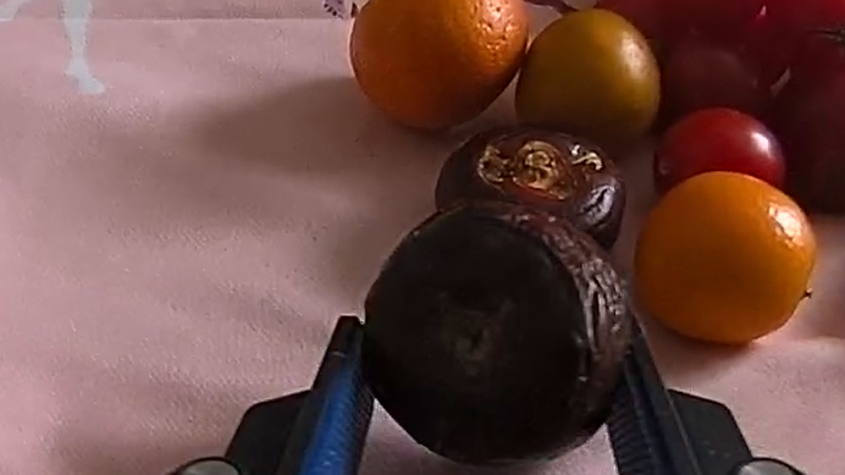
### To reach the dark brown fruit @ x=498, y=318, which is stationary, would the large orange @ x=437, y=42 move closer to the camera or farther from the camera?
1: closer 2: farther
1: closer

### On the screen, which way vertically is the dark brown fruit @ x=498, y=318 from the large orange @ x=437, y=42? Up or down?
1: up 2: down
2: down

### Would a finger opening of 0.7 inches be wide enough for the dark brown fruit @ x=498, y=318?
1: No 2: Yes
1: No

